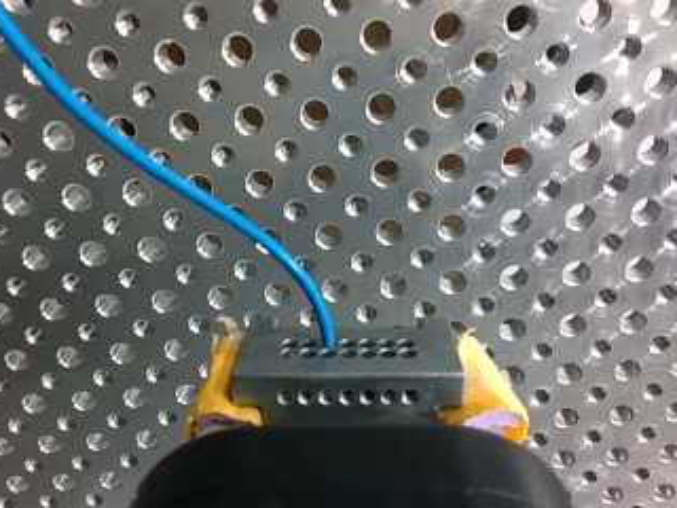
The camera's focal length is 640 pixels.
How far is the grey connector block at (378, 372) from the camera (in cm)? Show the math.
Actual size ≈ 3.9 cm
Endpoints: (235, 376), (461, 370)
Size in pixels = √((461 - 235)² + (376 - 370)²) = 226 px
Depth = focal length · actual size / size in pixels = 640 · 3.9 / 226 = 11.0 cm
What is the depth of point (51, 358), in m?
0.237
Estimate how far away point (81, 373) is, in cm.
23.9
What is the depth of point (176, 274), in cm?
21.9
